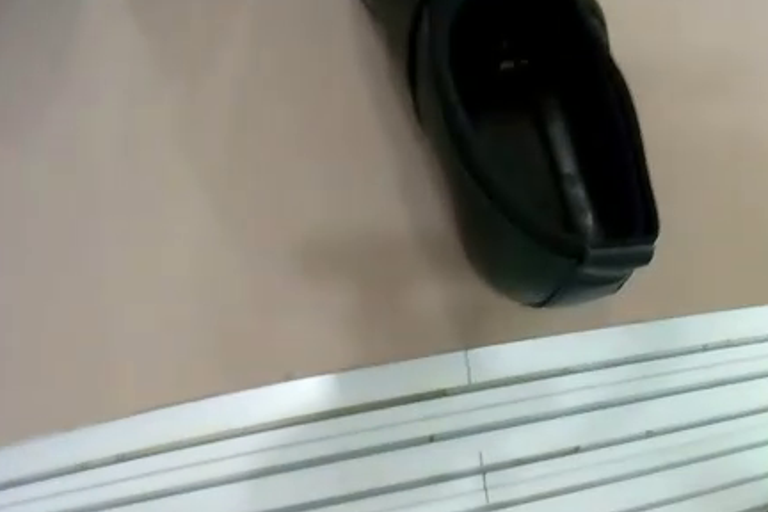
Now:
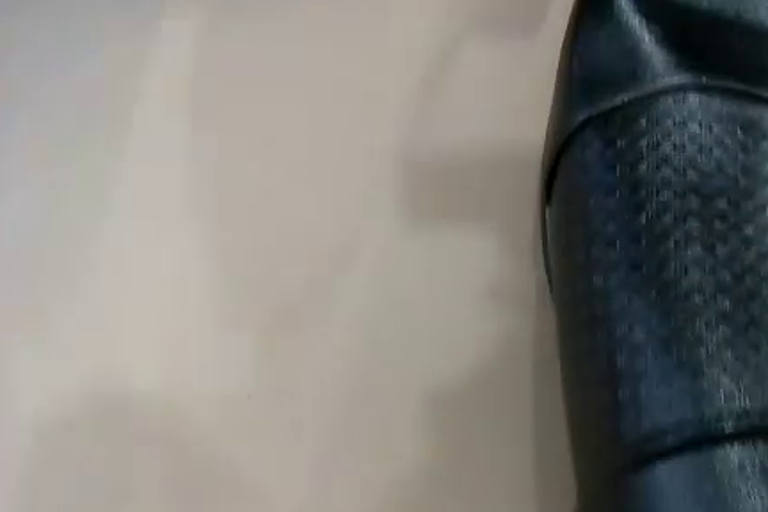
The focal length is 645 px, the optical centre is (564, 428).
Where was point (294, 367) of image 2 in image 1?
[205, 83]
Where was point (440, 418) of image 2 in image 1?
[302, 83]
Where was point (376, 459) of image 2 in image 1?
[266, 122]
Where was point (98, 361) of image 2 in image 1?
[70, 134]
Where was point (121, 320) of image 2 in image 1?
[86, 101]
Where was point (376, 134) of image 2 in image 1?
out of view
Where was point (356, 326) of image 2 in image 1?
[240, 47]
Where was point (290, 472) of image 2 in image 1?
[211, 150]
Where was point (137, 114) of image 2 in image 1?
out of view
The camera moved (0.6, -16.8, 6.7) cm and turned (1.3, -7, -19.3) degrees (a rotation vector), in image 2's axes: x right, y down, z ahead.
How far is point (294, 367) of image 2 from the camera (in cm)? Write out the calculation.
Match in image 1: (205, 83)
Lens distortion: too large to triangulate
Depth: about 17.4 cm
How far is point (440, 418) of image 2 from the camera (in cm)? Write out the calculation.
Match in image 1: (302, 83)
Lens distortion: too large to triangulate
Depth: about 18.4 cm
